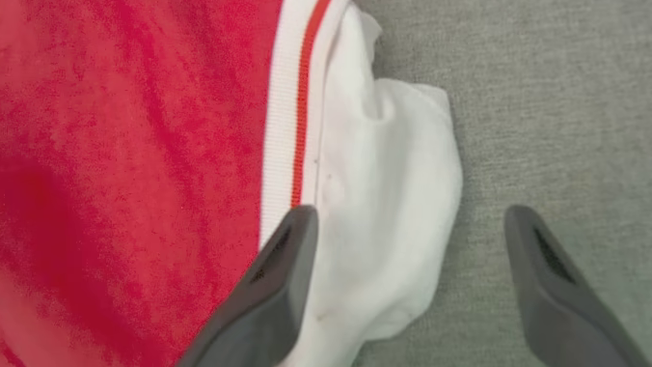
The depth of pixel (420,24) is 6.3 in.
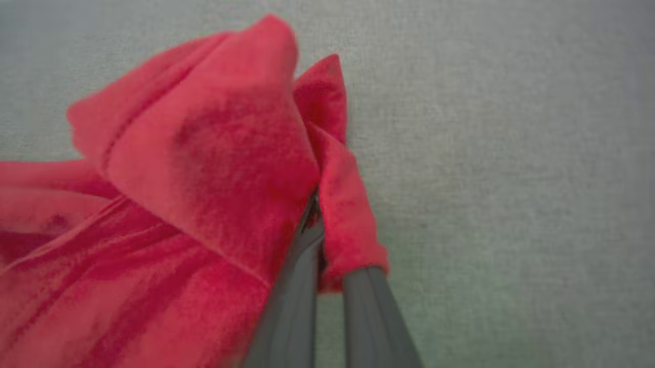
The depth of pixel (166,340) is 4.4 in.
